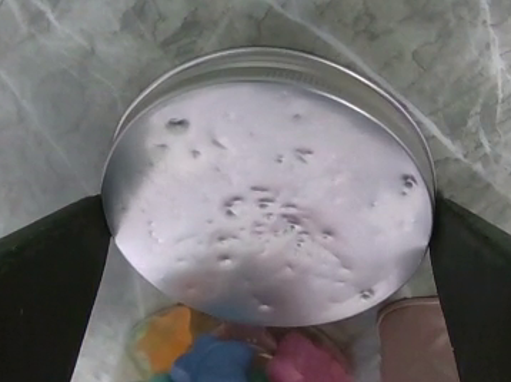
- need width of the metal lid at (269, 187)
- My estimate is 77 millimeters.
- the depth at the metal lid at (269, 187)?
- Maybe 131 millimeters.
